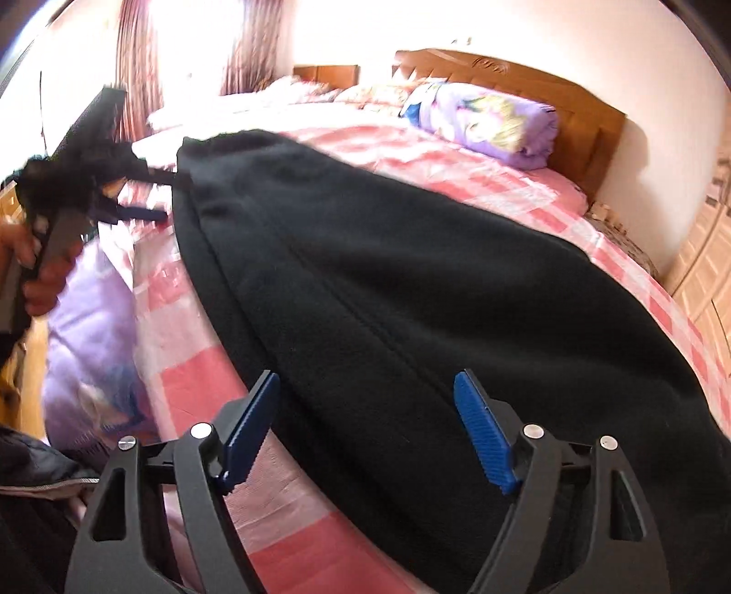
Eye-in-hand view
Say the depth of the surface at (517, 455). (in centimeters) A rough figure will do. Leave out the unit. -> 6
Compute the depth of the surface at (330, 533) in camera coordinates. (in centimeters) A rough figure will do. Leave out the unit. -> 9
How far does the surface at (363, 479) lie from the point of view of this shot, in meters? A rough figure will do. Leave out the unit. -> 0.11
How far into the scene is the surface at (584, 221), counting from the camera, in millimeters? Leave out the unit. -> 383
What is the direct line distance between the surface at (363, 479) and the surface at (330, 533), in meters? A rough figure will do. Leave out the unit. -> 0.03
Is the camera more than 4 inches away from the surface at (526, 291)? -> Yes.
